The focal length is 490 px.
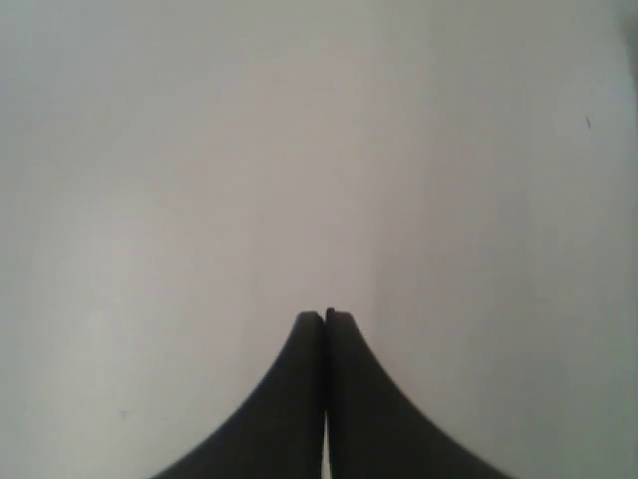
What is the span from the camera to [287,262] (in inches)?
9.66

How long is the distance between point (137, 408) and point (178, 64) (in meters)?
0.172

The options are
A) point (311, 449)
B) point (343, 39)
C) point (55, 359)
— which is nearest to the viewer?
point (311, 449)

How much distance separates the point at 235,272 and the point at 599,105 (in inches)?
8.89

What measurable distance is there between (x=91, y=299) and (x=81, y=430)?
0.057 m

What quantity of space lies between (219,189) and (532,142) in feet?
0.569

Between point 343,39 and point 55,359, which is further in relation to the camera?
point 343,39

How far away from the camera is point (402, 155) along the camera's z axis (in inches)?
10.42

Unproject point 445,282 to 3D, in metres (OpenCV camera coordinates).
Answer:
(0.066, 0.034, 0.252)

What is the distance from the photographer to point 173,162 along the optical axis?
0.822 feet

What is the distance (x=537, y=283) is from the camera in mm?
258

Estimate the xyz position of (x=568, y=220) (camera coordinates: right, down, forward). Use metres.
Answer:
(0.136, 0.001, 0.267)

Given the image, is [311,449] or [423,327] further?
[423,327]

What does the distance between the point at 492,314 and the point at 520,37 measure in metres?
0.161

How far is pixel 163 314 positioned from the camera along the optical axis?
0.234 m

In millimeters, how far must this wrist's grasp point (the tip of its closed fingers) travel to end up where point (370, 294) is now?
129

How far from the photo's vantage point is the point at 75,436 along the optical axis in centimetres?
21.8

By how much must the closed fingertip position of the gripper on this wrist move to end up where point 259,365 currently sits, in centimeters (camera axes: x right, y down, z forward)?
(-2.9, 3.8, 11.4)

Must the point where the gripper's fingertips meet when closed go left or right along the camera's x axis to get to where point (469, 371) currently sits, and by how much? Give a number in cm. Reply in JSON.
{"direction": "right", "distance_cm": 7.3}

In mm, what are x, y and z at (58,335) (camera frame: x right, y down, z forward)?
(-118, 54, 227)

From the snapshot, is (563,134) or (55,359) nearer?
(55,359)

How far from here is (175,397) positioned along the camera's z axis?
0.226 m

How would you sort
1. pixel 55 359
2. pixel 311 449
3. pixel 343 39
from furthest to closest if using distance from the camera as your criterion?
pixel 343 39
pixel 55 359
pixel 311 449

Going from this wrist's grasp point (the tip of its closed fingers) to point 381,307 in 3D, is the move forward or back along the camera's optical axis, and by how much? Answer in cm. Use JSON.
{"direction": "forward", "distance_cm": 12.6}

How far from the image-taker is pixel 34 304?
0.228 metres

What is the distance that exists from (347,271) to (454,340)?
63mm

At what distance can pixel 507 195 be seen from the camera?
0.266 metres
